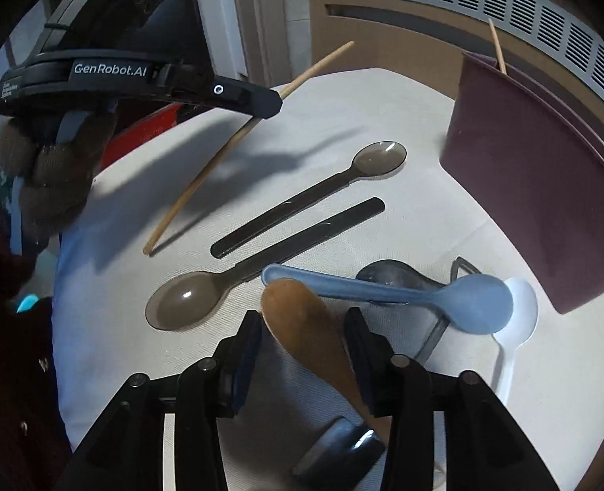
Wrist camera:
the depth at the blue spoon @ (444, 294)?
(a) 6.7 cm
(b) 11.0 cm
b

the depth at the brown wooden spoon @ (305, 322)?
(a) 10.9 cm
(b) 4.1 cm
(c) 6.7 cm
a

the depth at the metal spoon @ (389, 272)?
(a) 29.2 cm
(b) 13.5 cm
b

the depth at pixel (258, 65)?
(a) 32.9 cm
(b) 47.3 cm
b

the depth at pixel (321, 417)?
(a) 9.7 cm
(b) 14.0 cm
a

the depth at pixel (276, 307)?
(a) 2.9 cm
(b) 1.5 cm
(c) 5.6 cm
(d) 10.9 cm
d

